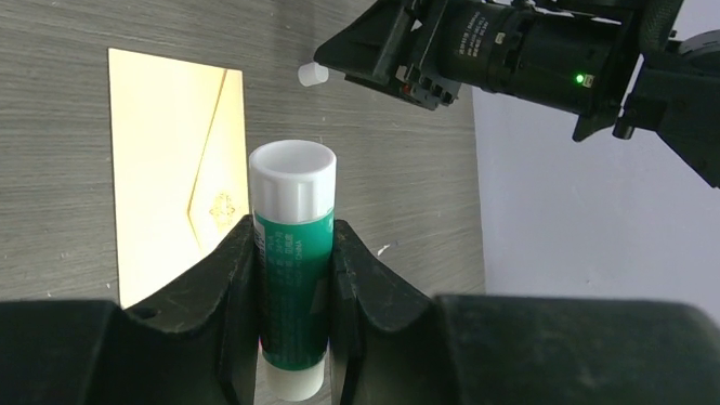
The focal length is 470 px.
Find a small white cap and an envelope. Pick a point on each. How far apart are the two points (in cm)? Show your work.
Small white cap: pixel (295, 386), depth: about 12.5 cm
Envelope: pixel (177, 99), depth: about 33.0 cm
Offset in the image plane: about 13.9 cm
Depth offset = 33.0 - 12.5 = 20.5 cm
Distance = sqrt(offset in the image plane^2 + depth offset^2) = sqrt(13.9^2 + 20.5^2) = 24.8 cm
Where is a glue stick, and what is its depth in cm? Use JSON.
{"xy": [291, 164], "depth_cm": 10.3}
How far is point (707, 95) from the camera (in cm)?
22.6
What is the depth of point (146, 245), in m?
0.30
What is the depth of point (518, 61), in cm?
28.9
